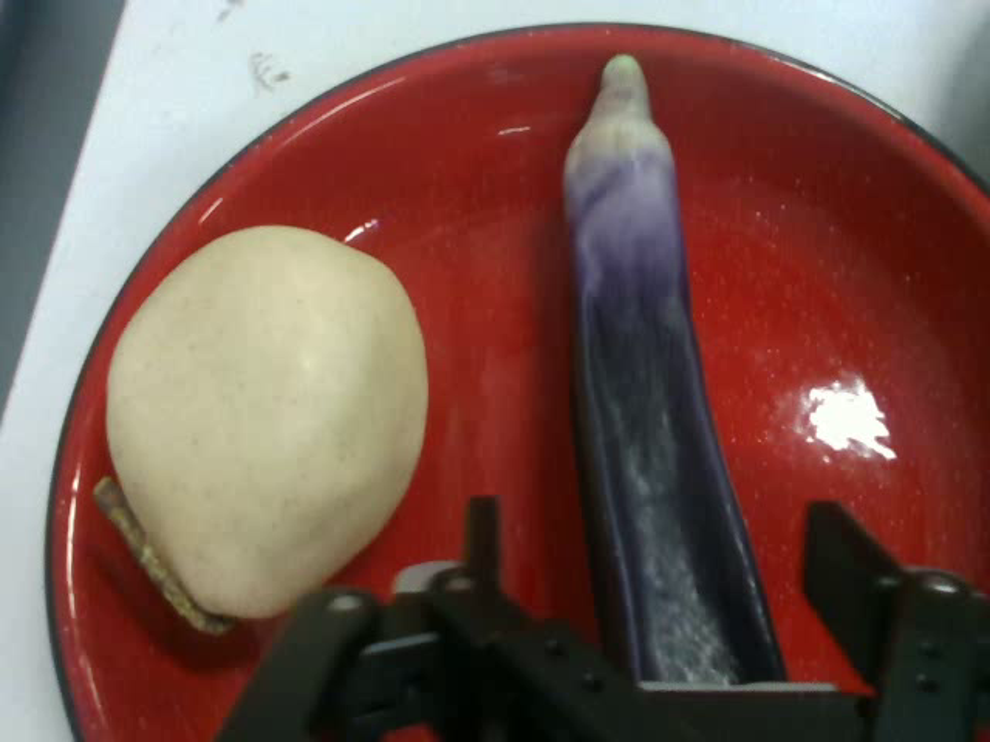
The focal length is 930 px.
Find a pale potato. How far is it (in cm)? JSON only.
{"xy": [265, 415], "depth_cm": 19.1}
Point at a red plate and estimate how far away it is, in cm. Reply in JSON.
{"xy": [868, 232], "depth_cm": 23.7}
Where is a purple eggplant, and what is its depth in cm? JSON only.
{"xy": [659, 450], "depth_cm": 20.8}
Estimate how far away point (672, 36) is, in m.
0.245
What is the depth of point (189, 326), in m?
0.199
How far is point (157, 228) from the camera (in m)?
0.289
